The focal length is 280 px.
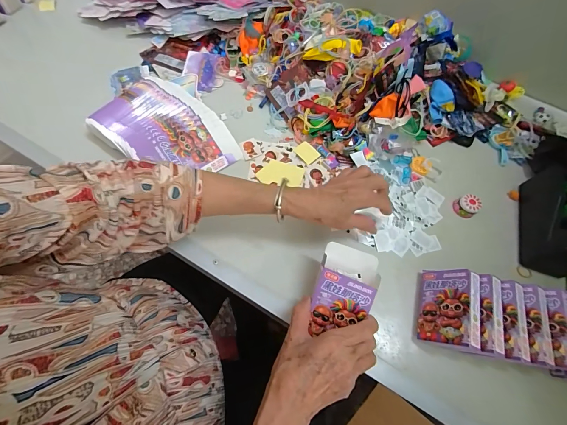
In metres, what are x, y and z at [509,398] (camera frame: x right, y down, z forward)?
(0.280, 0.231, 0.353)

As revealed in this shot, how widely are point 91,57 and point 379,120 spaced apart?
674 millimetres

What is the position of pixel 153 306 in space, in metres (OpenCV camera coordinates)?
(-0.183, 0.132, 0.401)

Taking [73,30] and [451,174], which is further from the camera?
[73,30]

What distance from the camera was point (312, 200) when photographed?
338mm

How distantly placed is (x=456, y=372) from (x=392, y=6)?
27.23 inches

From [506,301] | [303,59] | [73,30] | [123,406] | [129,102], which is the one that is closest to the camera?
[123,406]

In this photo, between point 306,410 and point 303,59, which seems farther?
point 303,59

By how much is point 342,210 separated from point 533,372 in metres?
0.327

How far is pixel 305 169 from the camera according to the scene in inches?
18.53

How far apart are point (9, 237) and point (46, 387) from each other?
10.9cm

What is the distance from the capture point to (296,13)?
0.554 m

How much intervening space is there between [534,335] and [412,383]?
0.149 meters

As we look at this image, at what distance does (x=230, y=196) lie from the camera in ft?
1.084

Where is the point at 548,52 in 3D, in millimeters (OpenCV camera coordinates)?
(527, -317, 565)

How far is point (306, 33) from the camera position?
530mm

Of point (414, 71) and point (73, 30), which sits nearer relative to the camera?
point (414, 71)

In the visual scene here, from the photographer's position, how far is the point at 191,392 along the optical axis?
356mm

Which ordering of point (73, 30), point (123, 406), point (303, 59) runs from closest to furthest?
point (123, 406) < point (303, 59) < point (73, 30)

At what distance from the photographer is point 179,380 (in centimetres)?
34.8

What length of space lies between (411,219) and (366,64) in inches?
10.58

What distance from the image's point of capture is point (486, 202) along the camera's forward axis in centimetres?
48.7

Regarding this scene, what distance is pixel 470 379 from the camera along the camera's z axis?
1.177ft
